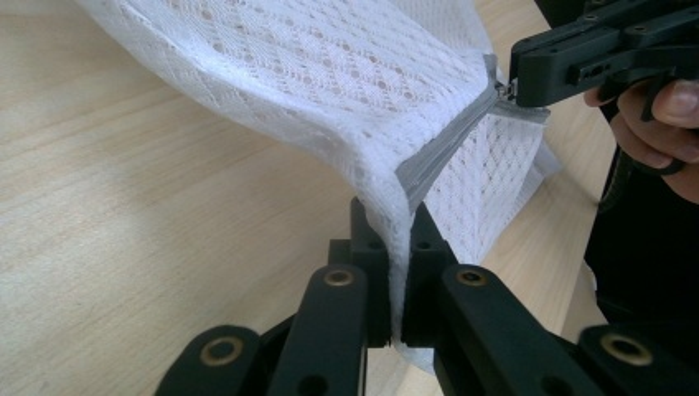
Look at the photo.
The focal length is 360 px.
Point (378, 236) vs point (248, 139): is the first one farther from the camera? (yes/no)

no

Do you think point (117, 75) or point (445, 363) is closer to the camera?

point (445, 363)

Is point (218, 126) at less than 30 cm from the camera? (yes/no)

yes

